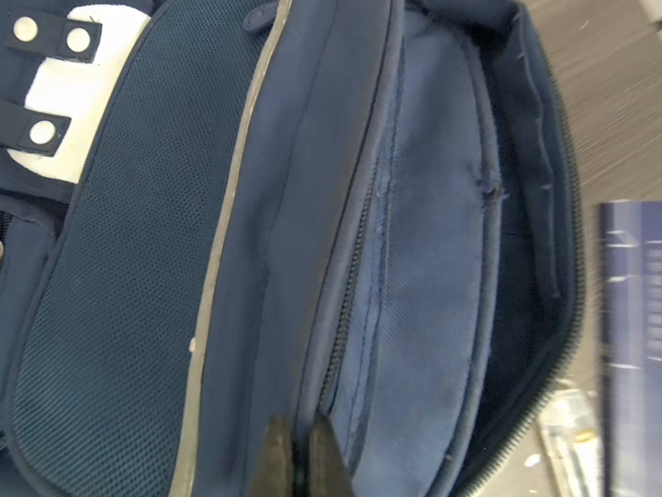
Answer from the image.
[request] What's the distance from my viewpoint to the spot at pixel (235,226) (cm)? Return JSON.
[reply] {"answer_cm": 13.0}
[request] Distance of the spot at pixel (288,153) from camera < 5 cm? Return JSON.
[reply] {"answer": false}
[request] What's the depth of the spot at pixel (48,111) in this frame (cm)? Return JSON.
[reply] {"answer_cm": 20.2}
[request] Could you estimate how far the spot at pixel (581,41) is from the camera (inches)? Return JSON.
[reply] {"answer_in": 15.9}
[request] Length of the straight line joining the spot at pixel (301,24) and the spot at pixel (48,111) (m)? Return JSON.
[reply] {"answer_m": 0.178}
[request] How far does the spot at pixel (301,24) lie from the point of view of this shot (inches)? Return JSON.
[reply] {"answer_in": 5.6}
